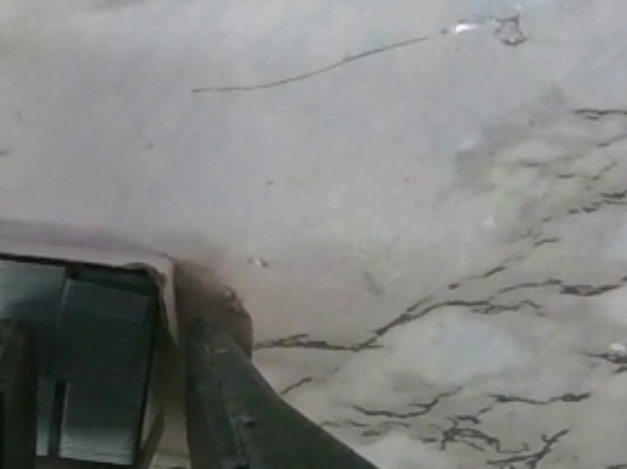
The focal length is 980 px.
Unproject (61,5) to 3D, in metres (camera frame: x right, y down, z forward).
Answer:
(-0.037, -0.033, 0.137)

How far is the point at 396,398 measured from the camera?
0.17 meters

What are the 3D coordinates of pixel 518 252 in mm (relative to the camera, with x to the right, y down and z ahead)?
(32, 3, 164)

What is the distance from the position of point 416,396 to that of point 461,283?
0.070ft

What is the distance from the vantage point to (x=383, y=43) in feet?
0.48

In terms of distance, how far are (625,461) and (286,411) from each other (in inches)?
3.89

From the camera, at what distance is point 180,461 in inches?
6.61

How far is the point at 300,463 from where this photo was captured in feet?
0.29

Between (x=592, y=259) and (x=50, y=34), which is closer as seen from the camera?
(x=50, y=34)

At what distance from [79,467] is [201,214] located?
48 mm

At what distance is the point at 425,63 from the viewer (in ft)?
0.49

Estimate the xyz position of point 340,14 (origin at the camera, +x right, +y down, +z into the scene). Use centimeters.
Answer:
(0.3, -3.2, 14.5)

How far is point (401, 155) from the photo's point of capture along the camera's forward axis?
0.507 ft

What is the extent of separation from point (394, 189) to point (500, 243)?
2.0 cm

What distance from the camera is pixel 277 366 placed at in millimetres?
164

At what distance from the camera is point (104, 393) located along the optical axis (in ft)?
0.50

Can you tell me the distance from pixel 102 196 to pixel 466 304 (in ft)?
0.20

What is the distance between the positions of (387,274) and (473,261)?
14 millimetres

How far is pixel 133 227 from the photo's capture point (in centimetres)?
15.1
